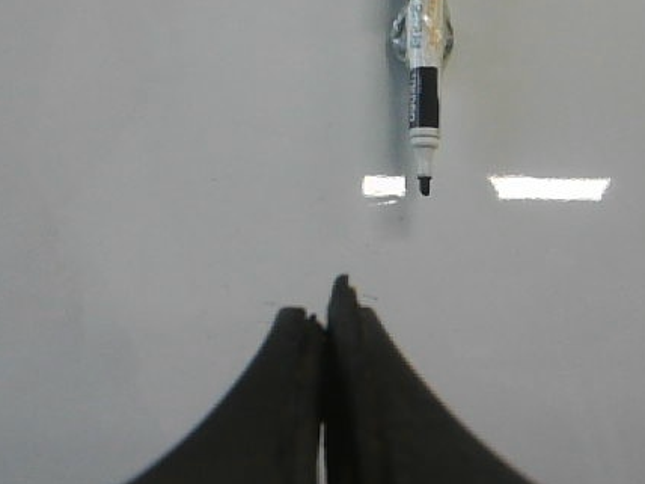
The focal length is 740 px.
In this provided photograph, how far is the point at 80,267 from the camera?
0.36m

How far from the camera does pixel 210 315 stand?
0.36 m

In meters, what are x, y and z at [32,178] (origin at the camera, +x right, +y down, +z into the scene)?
(-0.140, -0.031, 0.357)

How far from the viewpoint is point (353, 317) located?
4.66 inches

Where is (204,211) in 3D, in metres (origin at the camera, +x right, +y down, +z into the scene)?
(-0.057, -0.015, 0.358)

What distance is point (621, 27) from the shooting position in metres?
0.36

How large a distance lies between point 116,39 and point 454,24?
0.17m

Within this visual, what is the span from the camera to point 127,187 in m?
0.36

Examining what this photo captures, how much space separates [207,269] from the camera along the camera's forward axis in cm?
35.8

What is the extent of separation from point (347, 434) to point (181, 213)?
27.5cm

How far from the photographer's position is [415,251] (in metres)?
0.36

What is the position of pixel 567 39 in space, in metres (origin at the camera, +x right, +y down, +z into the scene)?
(0.121, -0.100, 0.360)

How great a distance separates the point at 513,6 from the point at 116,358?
0.26 meters

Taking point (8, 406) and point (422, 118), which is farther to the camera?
point (8, 406)

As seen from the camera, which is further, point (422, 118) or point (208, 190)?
point (208, 190)

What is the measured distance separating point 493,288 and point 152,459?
0.18 metres

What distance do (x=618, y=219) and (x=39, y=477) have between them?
30.1 cm

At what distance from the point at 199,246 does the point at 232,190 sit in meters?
0.03

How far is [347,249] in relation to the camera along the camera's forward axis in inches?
14.12

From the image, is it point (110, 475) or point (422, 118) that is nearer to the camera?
point (422, 118)

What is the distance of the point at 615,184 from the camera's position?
360 mm
